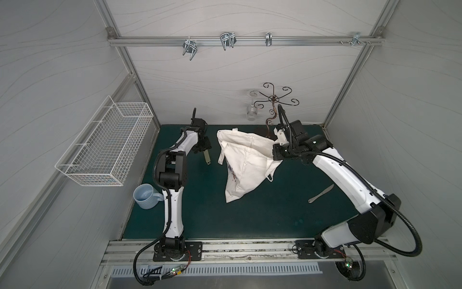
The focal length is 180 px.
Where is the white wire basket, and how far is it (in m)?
(101, 154), 0.690 m
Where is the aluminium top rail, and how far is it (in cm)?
(112, 41), 79.0 cm
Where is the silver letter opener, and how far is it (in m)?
(310, 200), 0.898 m
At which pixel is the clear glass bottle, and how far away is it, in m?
(252, 114), 1.027 m
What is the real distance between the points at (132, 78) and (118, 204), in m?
0.649
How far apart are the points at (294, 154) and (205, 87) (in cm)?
70.3
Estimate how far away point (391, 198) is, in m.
0.433
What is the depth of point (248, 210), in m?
0.873
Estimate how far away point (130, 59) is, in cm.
89.4
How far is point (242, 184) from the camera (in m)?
0.806
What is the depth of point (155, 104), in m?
1.126
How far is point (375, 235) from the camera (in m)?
0.422
